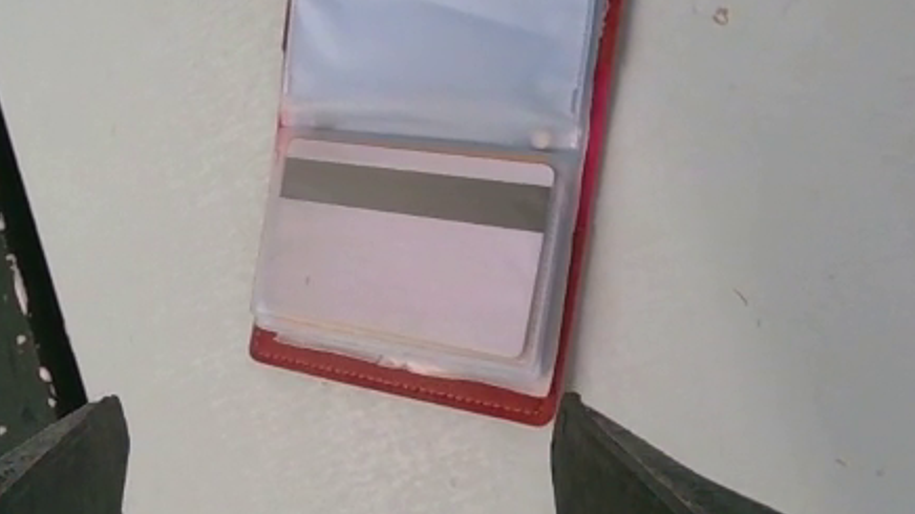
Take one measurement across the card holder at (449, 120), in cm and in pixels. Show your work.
Physical size ≈ 10.0 cm
Endpoints: (281, 97), (601, 141)
Size in pixels = sqrt((601 - 281)^2 + (141 - 97)^2) = 323 px
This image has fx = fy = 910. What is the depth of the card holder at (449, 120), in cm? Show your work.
Depth = focal length * physical size / size in pixels = 910 * 10.0 / 323 = 28.2 cm
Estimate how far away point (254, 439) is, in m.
0.31
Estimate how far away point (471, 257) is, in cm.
25.8
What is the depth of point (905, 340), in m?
0.22
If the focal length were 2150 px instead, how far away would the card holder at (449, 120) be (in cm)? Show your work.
Depth = focal length * physical size / size in pixels = 2150 * 10.0 / 323 = 66.6 cm
